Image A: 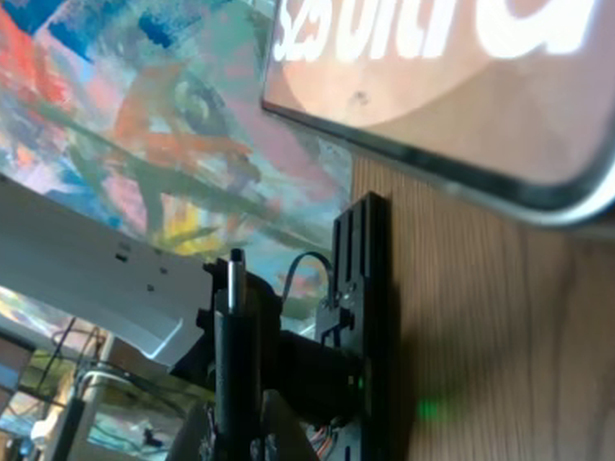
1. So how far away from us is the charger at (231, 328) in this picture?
85 millimetres.
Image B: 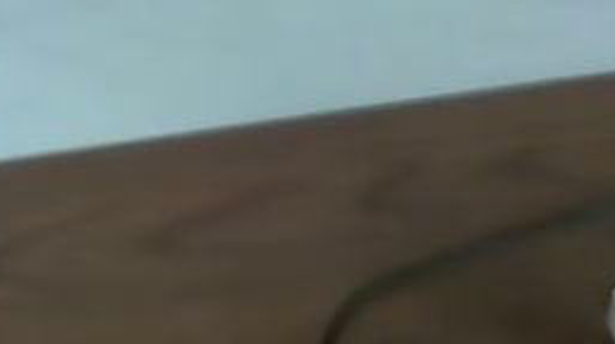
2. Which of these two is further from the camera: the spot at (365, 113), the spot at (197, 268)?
The spot at (365, 113).
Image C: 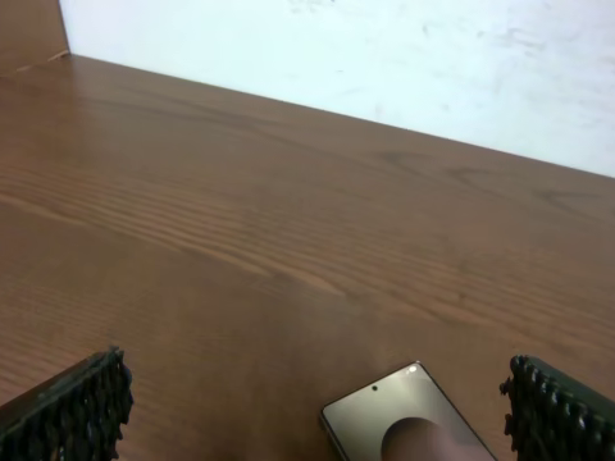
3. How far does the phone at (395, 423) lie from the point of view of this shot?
240 millimetres.
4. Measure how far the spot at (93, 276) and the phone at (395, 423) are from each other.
238 millimetres.
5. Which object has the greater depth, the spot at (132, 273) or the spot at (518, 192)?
The spot at (518, 192).
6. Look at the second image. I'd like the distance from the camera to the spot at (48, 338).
436 millimetres.
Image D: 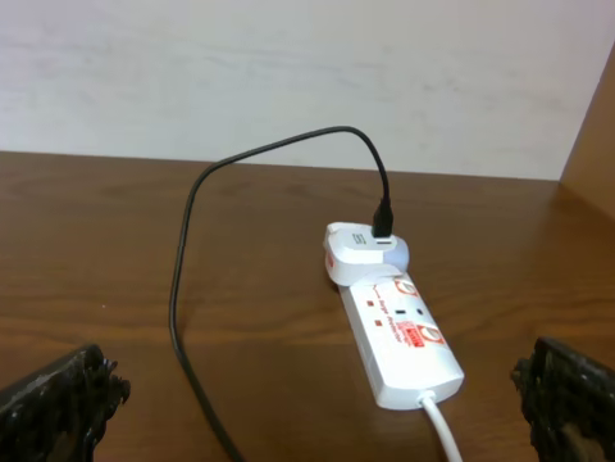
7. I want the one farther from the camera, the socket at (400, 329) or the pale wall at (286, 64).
The pale wall.
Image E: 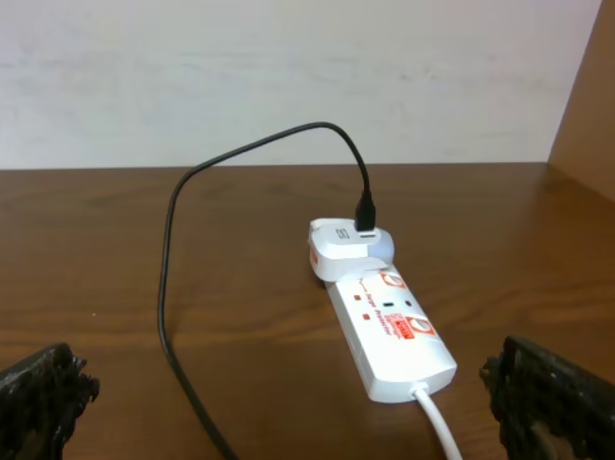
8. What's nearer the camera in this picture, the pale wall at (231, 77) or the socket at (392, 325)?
The socket.
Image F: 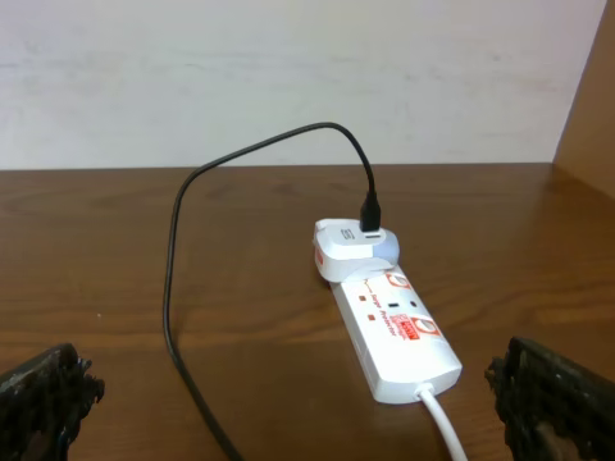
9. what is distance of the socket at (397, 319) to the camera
323 millimetres.
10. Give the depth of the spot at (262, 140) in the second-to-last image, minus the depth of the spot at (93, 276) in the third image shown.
288 millimetres.
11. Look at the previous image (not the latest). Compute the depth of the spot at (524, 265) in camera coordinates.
453 millimetres.
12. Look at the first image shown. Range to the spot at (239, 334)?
85 millimetres.
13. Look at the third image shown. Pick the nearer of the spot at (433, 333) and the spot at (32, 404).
The spot at (32, 404).
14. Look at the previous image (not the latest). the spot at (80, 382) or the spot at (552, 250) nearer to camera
The spot at (80, 382).
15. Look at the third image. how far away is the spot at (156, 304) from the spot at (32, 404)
242 millimetres.
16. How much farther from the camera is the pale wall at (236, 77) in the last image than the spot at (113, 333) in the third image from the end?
240 millimetres.
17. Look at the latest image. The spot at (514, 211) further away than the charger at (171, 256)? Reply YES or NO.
YES.
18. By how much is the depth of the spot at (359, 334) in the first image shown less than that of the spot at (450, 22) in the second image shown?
86 millimetres.
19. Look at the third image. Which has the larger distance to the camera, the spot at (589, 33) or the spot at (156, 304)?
The spot at (589, 33).
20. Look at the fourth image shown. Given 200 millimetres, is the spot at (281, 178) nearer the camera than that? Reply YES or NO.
NO.
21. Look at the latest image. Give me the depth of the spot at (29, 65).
498 millimetres.
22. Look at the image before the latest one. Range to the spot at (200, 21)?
514 millimetres.
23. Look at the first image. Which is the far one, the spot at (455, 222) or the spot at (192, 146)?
The spot at (192, 146).
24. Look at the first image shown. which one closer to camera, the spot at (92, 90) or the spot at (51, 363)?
The spot at (92, 90).
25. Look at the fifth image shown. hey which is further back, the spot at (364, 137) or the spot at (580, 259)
The spot at (364, 137).
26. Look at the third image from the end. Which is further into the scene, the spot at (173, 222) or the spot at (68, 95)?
The spot at (68, 95).
